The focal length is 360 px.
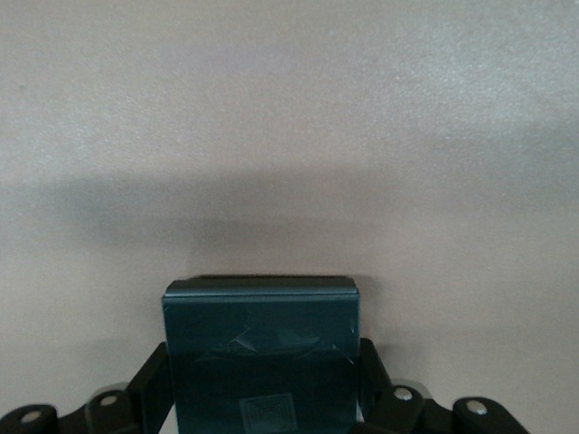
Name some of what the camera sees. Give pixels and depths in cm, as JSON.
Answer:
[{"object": "brown table cover", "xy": [288, 134], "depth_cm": 13.2}, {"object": "phone", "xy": [261, 354], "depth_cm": 12.8}]

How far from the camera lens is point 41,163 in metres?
0.144

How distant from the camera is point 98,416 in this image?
3.94 inches

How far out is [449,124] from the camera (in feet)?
0.415

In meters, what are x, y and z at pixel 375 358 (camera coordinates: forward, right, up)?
(0.133, 0.032, -0.052)

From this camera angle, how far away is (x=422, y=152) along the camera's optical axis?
129mm

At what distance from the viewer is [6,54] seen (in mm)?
138

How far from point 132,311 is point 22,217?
0.060m

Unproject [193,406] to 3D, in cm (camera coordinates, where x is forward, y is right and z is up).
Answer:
(13.3, -3.5, -7.0)

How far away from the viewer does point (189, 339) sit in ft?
0.423

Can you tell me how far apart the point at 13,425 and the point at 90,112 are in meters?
0.105

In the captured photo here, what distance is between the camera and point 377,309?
0.464 feet

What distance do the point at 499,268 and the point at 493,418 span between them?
0.058 meters

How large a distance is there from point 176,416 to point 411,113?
0.140 m

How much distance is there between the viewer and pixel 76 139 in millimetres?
141
